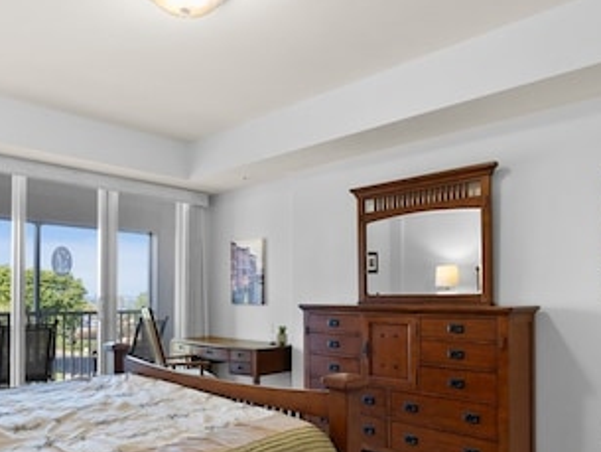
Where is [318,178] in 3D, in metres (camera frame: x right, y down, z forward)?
(0.14, -0.38, 4.71)

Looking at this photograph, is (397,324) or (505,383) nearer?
(505,383)

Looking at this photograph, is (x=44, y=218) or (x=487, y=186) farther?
(x=44, y=218)

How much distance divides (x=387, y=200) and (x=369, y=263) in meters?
0.50

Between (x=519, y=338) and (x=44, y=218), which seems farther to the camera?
(x=44, y=218)

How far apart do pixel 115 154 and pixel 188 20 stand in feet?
6.06

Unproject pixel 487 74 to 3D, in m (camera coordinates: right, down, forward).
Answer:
(1.01, -0.80, 3.08)

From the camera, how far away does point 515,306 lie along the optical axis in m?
3.16

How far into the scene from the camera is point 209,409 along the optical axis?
7.07 ft

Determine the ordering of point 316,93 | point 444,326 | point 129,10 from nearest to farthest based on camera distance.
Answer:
point 129,10 → point 444,326 → point 316,93

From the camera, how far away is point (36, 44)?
3.03 meters

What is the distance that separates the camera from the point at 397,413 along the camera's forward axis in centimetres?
340

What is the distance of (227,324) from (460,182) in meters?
2.83

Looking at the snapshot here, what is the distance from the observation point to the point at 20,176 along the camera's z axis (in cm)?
412

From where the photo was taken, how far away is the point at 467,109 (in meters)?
3.29

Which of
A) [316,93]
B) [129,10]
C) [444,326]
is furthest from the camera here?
[316,93]

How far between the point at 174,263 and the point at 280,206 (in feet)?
4.29

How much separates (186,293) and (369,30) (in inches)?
130

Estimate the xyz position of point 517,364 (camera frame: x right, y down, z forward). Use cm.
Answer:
(128, 84, 309)

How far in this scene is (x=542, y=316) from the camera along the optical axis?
10.8 feet

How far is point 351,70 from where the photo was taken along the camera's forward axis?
11.6 feet

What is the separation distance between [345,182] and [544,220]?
1.64 m

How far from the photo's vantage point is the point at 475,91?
3.11 metres
